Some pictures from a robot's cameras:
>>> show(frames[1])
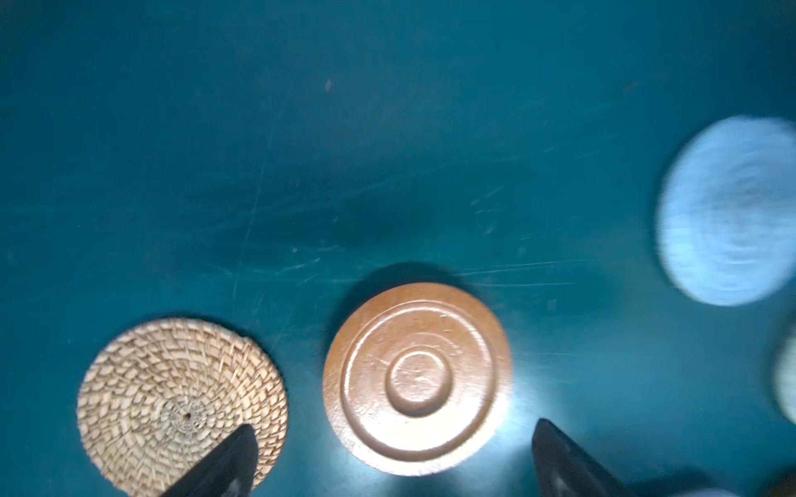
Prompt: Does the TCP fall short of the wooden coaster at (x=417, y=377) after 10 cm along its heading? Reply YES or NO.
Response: NO

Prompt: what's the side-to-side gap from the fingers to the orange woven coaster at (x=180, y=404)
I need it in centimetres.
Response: left: 11.3 cm

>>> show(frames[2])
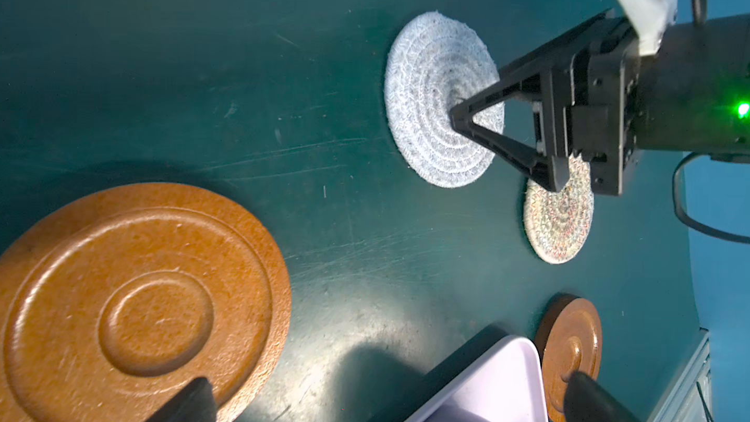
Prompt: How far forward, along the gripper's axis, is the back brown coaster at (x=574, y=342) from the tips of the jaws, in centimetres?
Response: 17.4 cm

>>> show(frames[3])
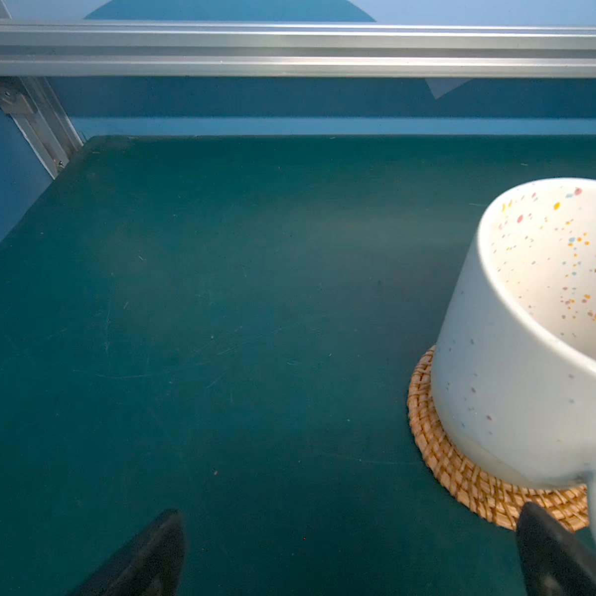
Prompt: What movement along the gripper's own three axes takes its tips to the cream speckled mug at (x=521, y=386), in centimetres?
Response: right: 5.2 cm / up: 2.9 cm / forward: 1.7 cm

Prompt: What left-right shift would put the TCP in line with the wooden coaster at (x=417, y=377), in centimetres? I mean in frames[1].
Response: right: 1.5 cm

